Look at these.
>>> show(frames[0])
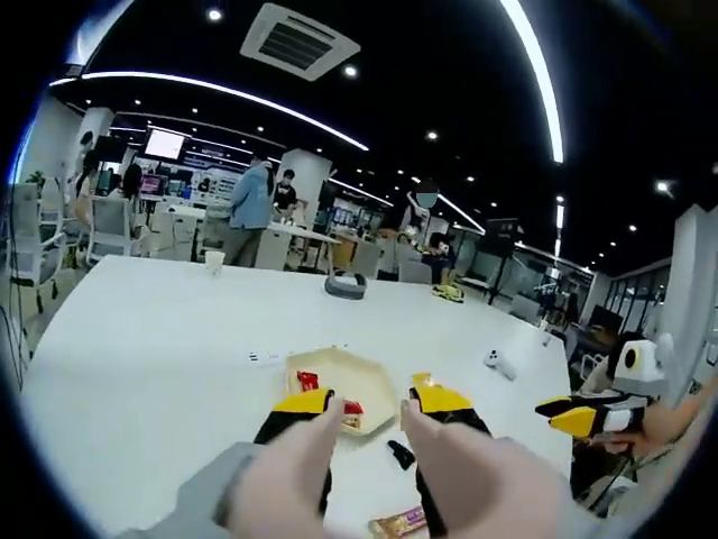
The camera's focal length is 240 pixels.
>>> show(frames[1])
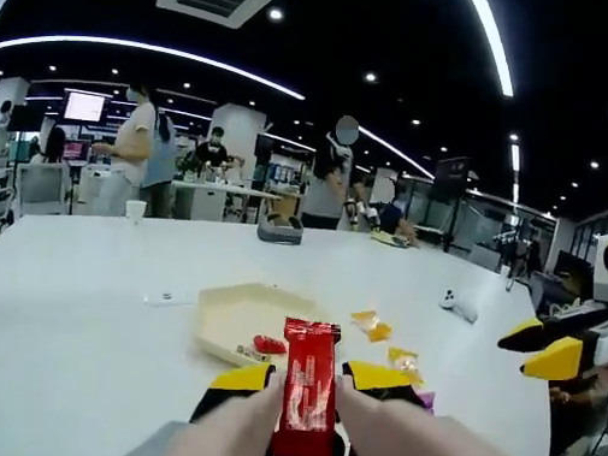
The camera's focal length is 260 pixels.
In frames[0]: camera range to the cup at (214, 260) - 25.6 inches
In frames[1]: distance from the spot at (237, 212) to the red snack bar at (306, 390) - 178.4 inches
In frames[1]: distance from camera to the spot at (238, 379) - 3.3 inches
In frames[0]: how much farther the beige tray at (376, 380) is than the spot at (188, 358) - 5.0 inches
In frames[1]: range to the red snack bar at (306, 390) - 4.2 inches
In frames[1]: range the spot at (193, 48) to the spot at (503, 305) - 161.4 inches
